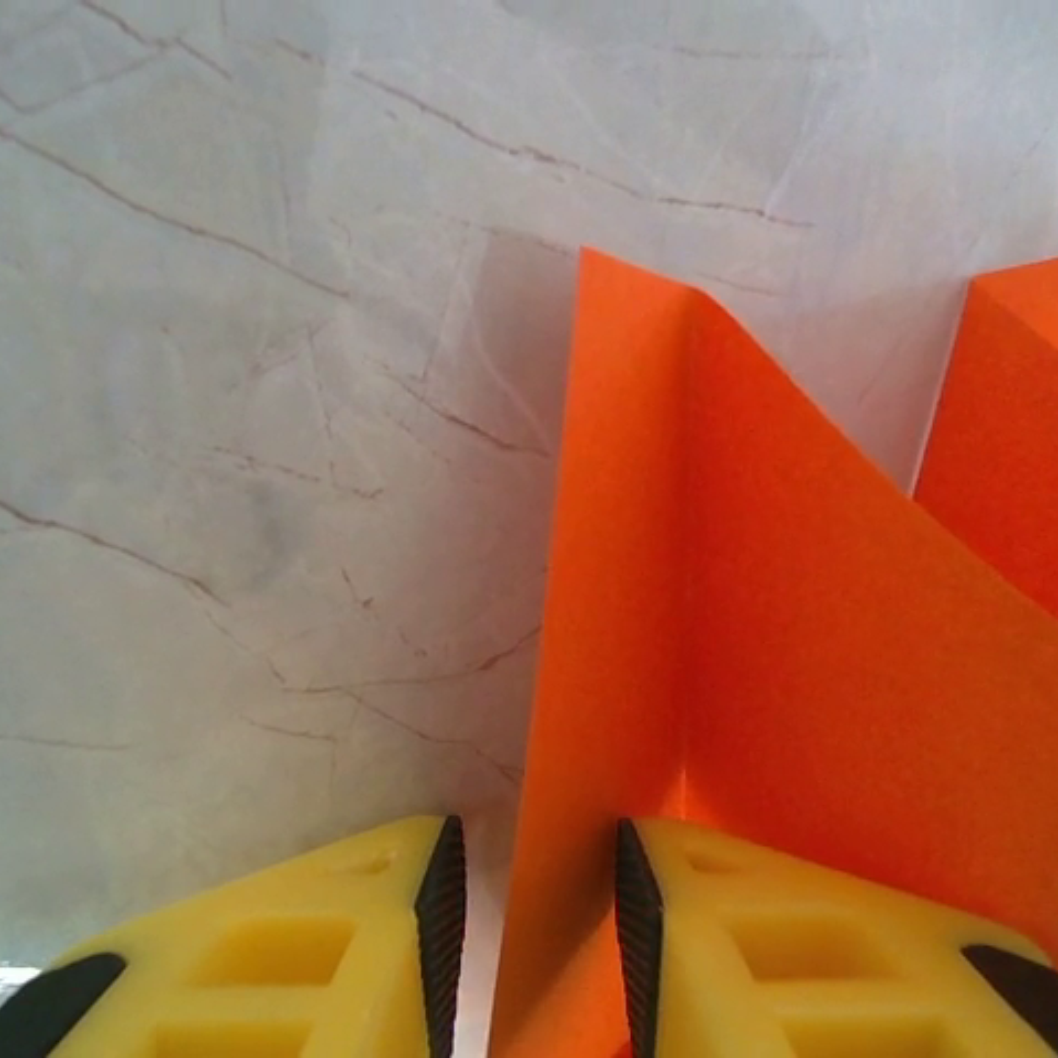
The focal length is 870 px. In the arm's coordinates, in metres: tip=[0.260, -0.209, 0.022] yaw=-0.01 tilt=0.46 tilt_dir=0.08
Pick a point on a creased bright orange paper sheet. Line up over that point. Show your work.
Creased bright orange paper sheet: at (787, 662)
Spot straight below the gripper: (539, 859)
Gap right in the image ≈ 0.020 m
Gap up in the image ≈ 0.025 m
Image right, in the arm's axes = (cos(yaw), sin(yaw)) = (cos(-0.01), sin(-0.01)) = (1.000, -0.010)
Image up, in the arm's axes = (-sin(yaw), cos(yaw)) = (0.010, 1.000)
Move = gap right · image right + gap up · image up = 0.020 · (1.000, -0.010) + 0.025 · (0.010, 1.000) = (0.020, 0.025) m
New position = tip + move = (0.260, -0.209) + (0.020, 0.025) = (0.280, -0.184) m
Distance to move = √(0.020² + 0.025²) = 0.032 m
Already lined up (within 0.02 m)? 0.032 ≥ 0.02, so no
